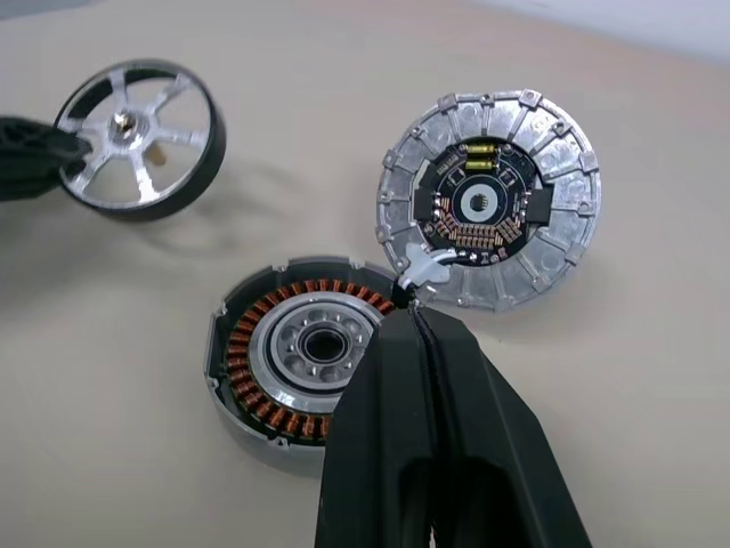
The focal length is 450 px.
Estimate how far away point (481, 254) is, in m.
0.19
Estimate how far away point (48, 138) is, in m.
0.19
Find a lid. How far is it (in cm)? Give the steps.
Location: (491, 187)
Opposite edges: (378, 200), (600, 200)
Apparent size = 600 - 378 = 222 px
Actual size: about 9.0 cm
Depth = focal length * actual size / apparent size = 450 * 9.0 / 222 = 18.2 cm
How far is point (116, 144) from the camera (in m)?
0.21
